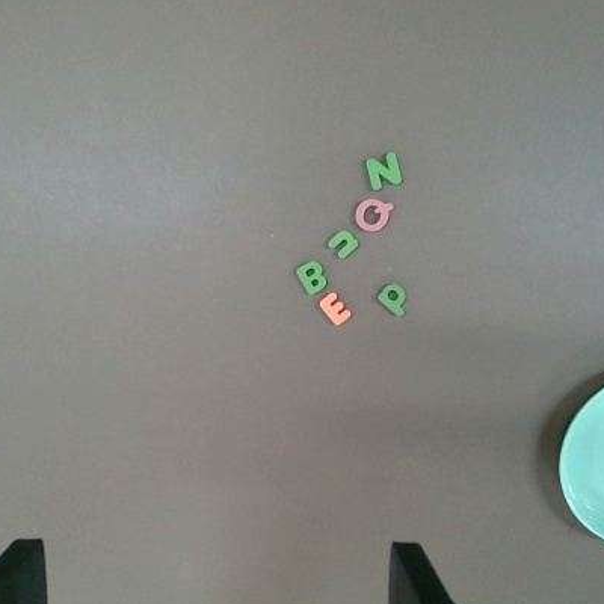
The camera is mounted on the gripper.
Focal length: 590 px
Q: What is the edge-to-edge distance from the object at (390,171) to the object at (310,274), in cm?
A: 9.2 cm
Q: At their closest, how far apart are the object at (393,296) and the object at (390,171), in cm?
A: 9.5 cm
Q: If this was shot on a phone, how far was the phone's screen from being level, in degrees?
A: 5 deg
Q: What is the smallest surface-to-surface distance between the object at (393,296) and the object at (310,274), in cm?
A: 5.5 cm
